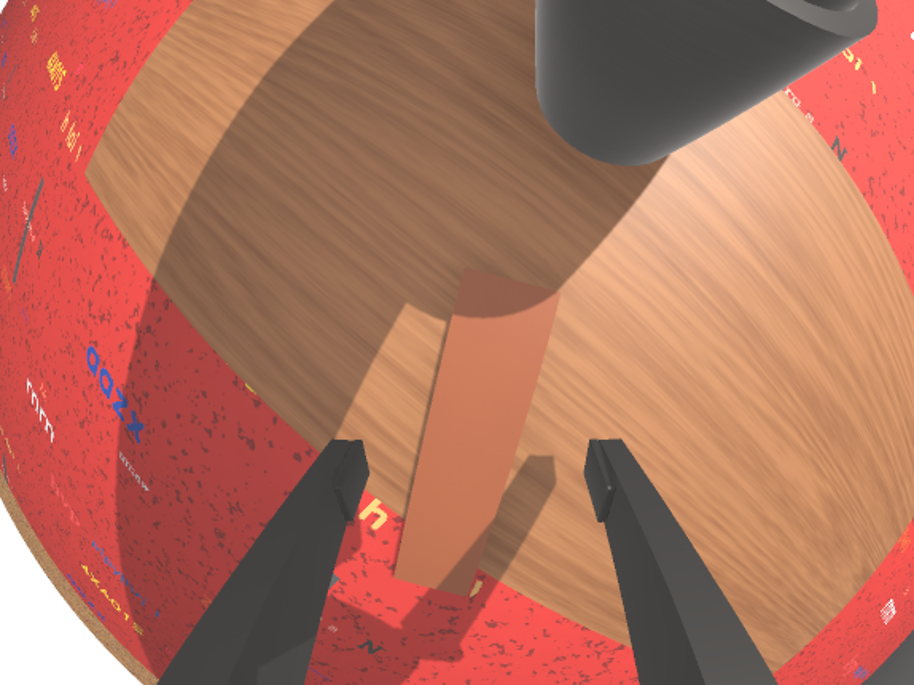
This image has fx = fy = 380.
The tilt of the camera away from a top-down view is 10 degrees.
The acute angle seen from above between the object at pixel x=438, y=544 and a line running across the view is 76 degrees.
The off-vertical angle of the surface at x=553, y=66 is 4 degrees.
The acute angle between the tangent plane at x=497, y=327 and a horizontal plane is 0 degrees.
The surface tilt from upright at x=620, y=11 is 1 degree.
